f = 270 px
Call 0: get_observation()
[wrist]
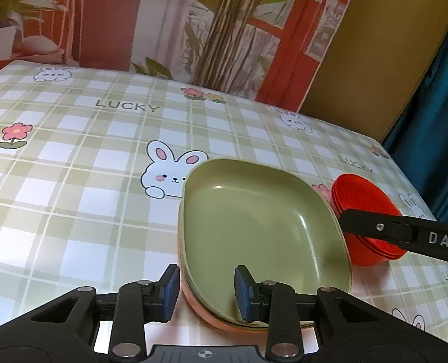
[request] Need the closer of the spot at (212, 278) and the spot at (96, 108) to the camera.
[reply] The nearer to the camera, of the spot at (212, 278) and the spot at (96, 108), is the spot at (212, 278).
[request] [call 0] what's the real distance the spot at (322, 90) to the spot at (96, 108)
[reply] A straight line from the spot at (322, 90) to the spot at (96, 108) would be 51.3 centimeters long.
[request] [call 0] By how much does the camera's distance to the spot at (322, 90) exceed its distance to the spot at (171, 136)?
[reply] Behind the spot at (171, 136), at a greater camera distance, sits the spot at (322, 90), by 26.8 centimeters.
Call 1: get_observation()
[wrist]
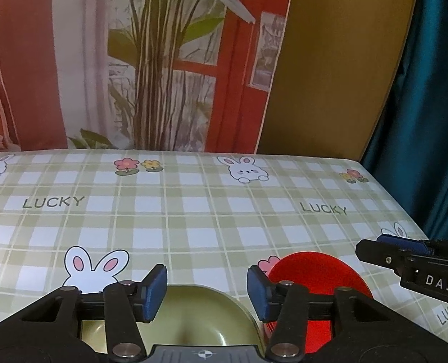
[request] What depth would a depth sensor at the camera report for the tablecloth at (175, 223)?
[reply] The distance between the lens and the tablecloth at (175, 223) is 33.4 centimeters.
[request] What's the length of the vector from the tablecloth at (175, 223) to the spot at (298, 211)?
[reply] The straight-line distance between the tablecloth at (175, 223) and the spot at (298, 211) is 19.0 centimeters.
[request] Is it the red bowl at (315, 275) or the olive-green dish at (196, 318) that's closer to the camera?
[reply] In the comparison between the red bowl at (315, 275) and the olive-green dish at (196, 318), the closer to the camera is the olive-green dish.
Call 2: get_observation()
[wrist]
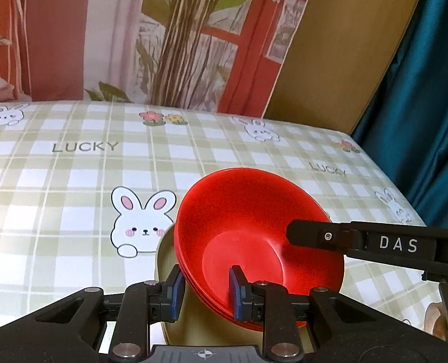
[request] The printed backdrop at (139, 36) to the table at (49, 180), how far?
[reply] Measured in 3D, the distance from the printed backdrop at (139, 36) to the table at (49, 180) is 30.1 centimeters.
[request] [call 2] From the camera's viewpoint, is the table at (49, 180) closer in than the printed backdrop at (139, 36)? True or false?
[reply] True.
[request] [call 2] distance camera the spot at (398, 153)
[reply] The distance from the camera to the spot at (398, 153) is 61.4 centimeters.
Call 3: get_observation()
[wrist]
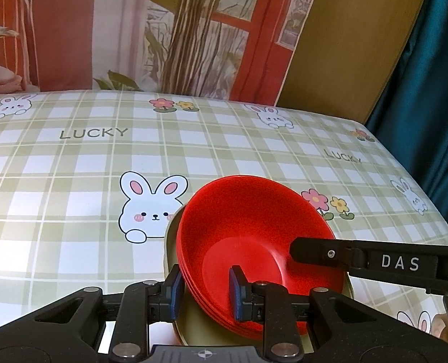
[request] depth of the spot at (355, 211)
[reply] The z-distance from the camera to the spot at (355, 211) is 35.0 centimeters.
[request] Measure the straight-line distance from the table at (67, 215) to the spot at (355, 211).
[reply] The actual distance between the table at (67, 215) and the spot at (355, 211) is close to 36.0 centimeters.
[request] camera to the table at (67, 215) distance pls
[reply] From the viewpoint of this photo, the table at (67, 215) is 22.3 centimeters away.
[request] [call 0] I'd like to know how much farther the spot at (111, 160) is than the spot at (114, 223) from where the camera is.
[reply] The depth offset of the spot at (111, 160) relative to the spot at (114, 223) is 5.5 centimeters.
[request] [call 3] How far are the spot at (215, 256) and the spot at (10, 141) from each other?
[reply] Going straight from the spot at (215, 256) to the spot at (10, 141) covers 31.2 centimeters.
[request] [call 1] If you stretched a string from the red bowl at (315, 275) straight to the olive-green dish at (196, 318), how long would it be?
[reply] The segment joining the red bowl at (315, 275) and the olive-green dish at (196, 318) has a length of 13.1 centimeters.
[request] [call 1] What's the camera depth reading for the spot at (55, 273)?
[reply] From where the picture was taken, the spot at (55, 273) is about 23.4 centimeters away.
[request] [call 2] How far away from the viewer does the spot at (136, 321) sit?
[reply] Relative to the camera, the spot at (136, 321) sits at a depth of 6.7 centimeters.
